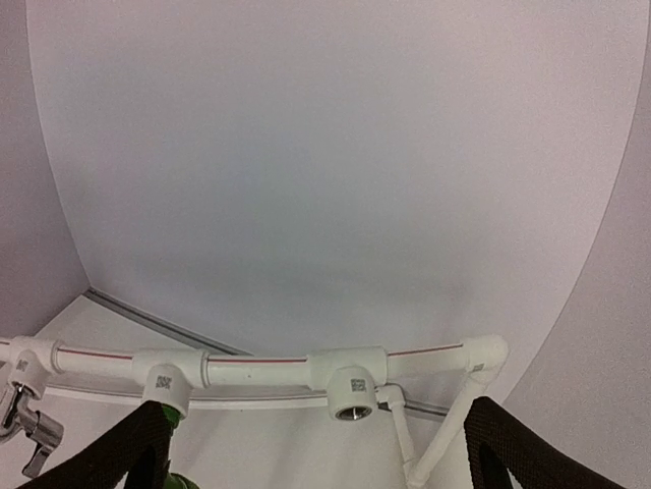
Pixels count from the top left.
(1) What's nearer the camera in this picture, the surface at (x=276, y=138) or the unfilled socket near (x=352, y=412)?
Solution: unfilled socket near (x=352, y=412)
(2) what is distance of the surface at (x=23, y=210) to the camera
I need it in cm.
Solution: 67.0
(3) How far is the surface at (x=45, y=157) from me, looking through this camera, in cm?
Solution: 70.0
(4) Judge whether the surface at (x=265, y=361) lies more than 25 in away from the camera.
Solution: no
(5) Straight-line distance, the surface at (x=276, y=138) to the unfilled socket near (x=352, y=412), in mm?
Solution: 374
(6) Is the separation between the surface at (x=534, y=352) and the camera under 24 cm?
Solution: no
